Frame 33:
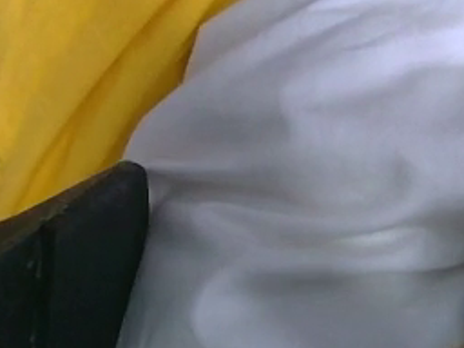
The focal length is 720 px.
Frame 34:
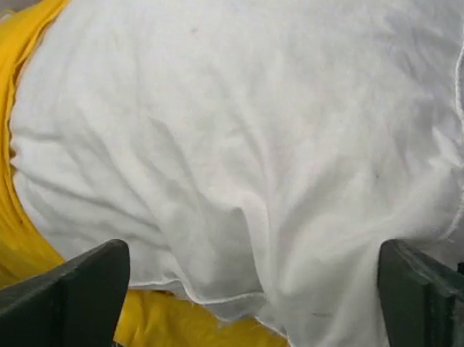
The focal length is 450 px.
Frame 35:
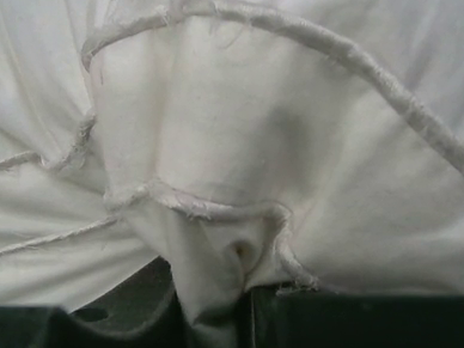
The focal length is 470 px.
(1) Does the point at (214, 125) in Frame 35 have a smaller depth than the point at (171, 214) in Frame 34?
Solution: Yes
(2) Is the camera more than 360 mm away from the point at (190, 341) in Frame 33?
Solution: No
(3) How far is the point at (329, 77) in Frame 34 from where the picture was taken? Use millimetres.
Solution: About 188 mm
